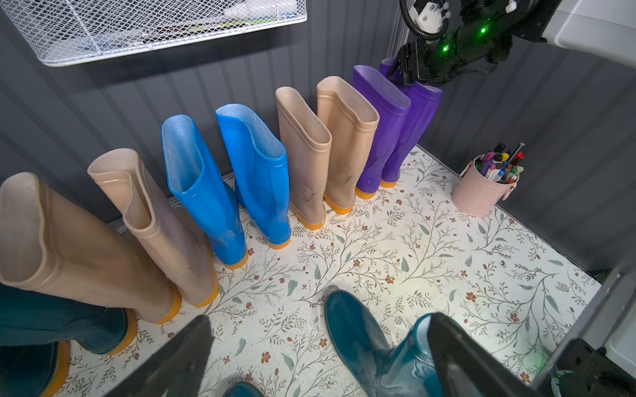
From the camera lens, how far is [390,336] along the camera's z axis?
1.353ft

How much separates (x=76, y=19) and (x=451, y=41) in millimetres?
511

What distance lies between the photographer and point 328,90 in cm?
41.3

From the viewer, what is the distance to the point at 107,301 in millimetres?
289

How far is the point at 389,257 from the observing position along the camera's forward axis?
0.51 metres

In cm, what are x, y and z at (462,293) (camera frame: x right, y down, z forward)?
(29.8, 18.5, 45.9)

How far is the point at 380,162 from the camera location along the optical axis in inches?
19.81

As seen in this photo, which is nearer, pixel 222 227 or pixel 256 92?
pixel 222 227

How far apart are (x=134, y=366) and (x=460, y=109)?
919 millimetres

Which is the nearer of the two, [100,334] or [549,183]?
[100,334]

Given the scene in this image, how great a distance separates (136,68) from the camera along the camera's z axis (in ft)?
1.39

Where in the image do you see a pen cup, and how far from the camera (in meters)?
[482,187], 0.515 meters

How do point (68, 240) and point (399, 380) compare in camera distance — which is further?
point (68, 240)

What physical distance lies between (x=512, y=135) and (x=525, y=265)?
0.961 feet

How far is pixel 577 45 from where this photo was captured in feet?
0.78

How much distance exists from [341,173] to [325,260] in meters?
0.18

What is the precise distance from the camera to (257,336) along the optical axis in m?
0.41

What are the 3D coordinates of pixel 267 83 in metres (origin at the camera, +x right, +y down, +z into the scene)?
(-0.131, -0.279, 0.581)
